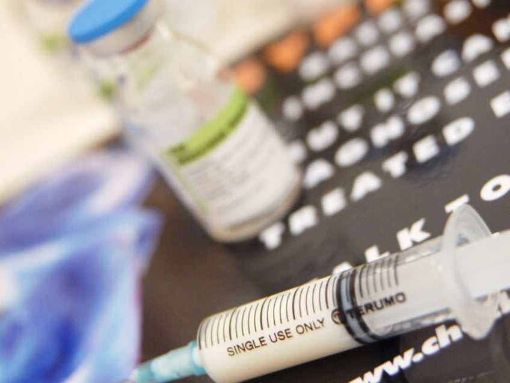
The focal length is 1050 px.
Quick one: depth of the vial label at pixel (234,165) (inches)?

About 9.5 in

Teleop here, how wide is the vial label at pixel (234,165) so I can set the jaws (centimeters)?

About 2.7 cm

